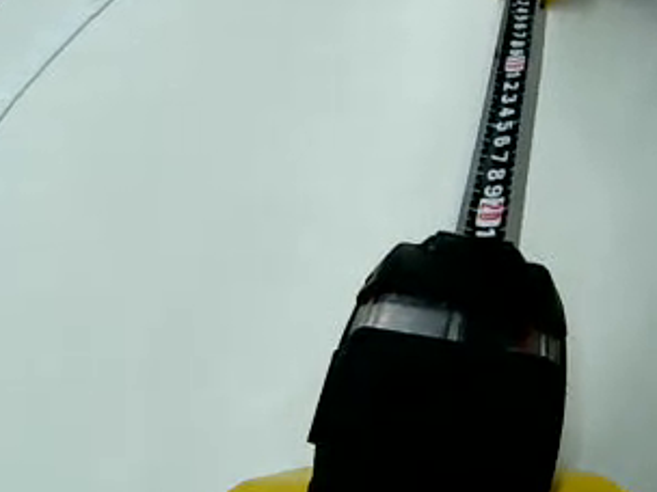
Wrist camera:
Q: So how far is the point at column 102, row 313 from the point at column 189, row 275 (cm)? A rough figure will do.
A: Roughly 5 centimeters
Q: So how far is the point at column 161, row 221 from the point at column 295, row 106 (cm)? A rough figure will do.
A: Roughly 9 centimeters
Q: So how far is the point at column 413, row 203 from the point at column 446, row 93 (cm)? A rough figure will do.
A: Roughly 7 centimeters
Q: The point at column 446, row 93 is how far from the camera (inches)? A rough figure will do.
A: Roughly 9 inches
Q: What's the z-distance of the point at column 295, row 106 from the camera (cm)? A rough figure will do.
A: Roughly 24 centimeters
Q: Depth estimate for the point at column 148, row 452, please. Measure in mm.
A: Roughly 164 millimeters
